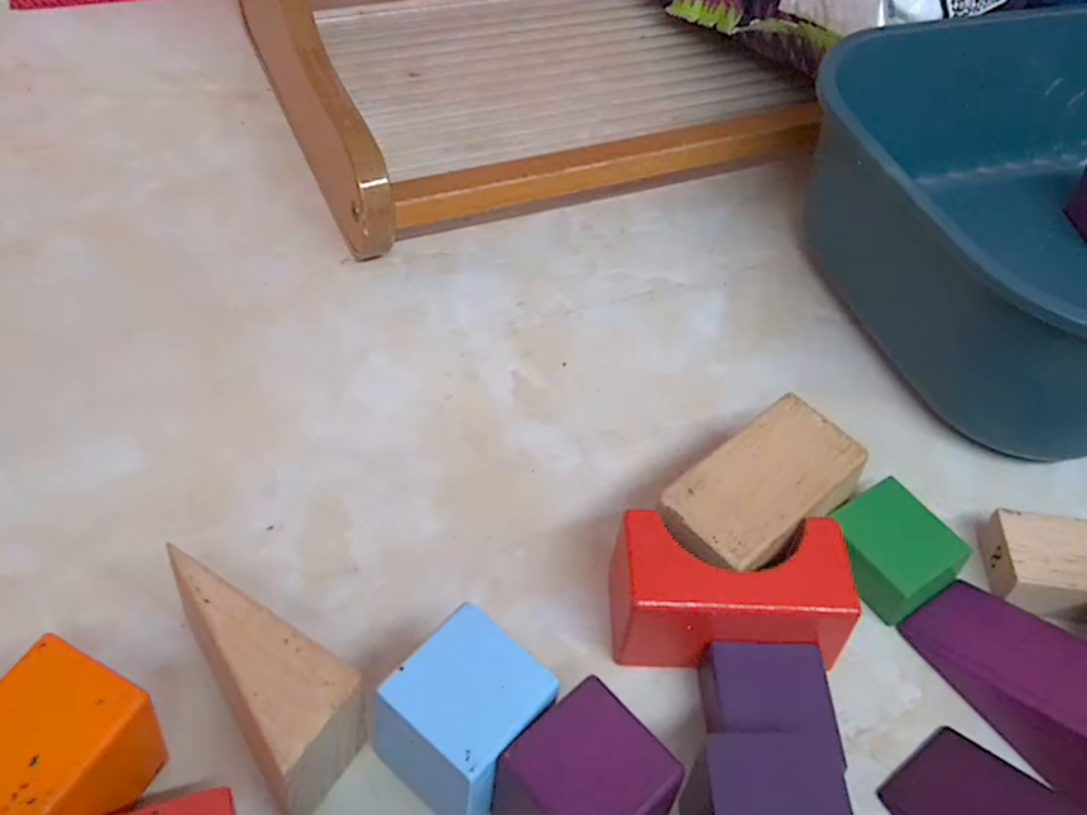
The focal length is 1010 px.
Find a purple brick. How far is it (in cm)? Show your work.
Location: (1066, 703)
Edges: (1004, 738), (1064, 631)
Apparent span = √((1064 - 1004)² + (738 - 631)²) = 123 px
Real span ≈ 3.0 cm
Depth = focal length × real span / apparent span = 1010 × 3.0 / 123 = 24.6 cm
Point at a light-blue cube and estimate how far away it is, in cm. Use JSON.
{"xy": [466, 697], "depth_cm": 22.0}
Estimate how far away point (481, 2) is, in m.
0.494
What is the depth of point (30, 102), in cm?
40.3
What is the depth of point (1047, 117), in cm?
41.3
